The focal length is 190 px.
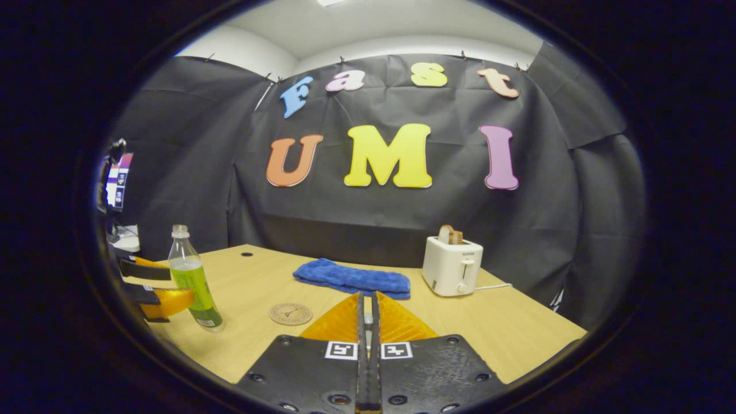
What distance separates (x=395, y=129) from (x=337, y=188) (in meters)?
0.382

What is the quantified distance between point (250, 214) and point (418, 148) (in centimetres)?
91.5

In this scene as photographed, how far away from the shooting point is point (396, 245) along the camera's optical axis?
0.691 meters

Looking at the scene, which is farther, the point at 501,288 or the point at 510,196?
the point at 510,196

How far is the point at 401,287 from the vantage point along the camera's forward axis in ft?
1.465

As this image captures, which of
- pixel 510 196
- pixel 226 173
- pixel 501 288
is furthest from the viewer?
pixel 226 173

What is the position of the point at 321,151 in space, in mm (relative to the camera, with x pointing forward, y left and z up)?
(791, 224, 313)

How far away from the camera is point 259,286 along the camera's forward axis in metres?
0.411

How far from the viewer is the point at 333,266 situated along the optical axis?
595 millimetres

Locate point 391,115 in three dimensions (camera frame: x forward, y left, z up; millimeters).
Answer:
(724, -98, 487)

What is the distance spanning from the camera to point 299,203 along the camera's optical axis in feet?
2.572

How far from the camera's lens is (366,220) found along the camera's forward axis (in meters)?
0.716

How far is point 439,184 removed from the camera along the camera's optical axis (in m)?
0.654

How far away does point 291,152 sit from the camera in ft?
2.738

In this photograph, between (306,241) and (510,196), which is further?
(306,241)

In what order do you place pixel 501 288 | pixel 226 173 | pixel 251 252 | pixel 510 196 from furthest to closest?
pixel 226 173
pixel 251 252
pixel 510 196
pixel 501 288

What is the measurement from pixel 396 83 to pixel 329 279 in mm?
1049

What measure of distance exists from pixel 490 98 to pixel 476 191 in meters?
0.558

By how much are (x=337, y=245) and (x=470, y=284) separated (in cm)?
53.0

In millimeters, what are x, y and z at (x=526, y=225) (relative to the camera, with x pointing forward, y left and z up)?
(521, -612, -66)

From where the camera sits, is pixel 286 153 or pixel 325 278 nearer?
pixel 325 278

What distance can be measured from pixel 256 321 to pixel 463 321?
0.440 metres

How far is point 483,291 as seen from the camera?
430 millimetres
